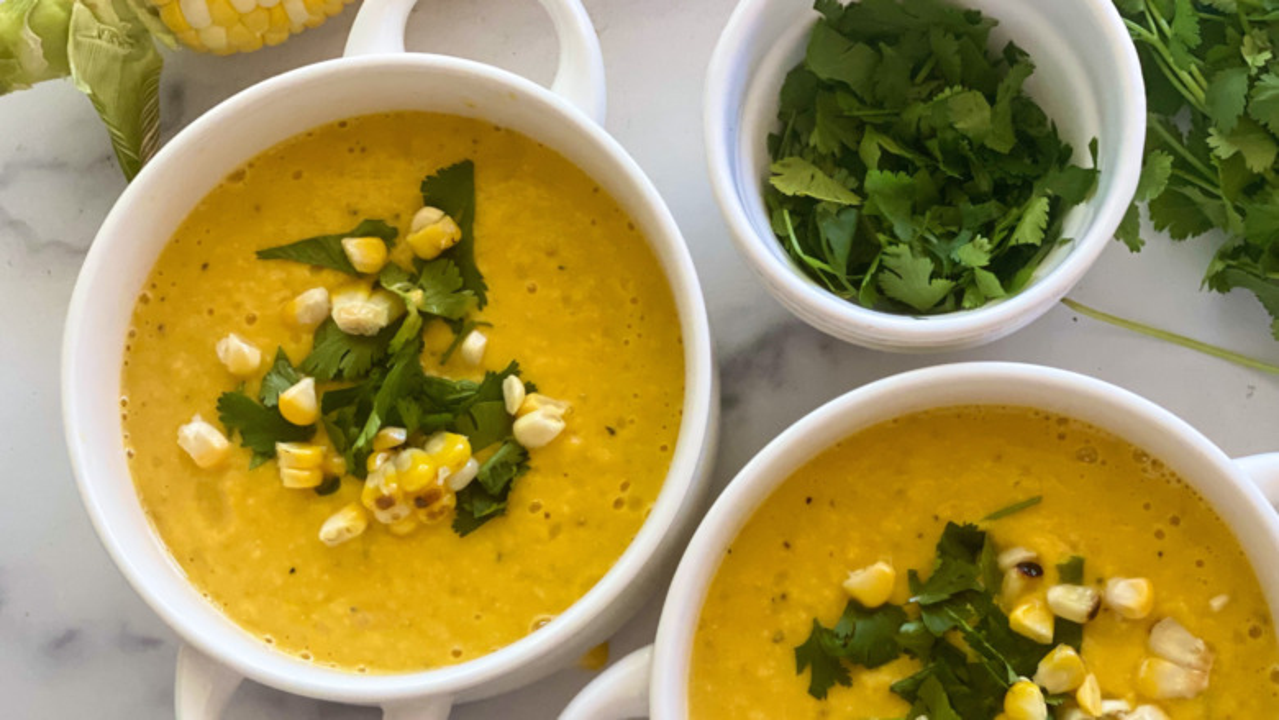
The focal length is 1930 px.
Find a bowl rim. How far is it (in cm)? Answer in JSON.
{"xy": [592, 599], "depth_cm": 34.0}
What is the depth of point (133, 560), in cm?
34.9
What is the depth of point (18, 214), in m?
0.407
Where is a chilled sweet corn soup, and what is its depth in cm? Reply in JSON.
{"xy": [420, 473], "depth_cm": 34.9}
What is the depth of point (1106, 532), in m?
0.343
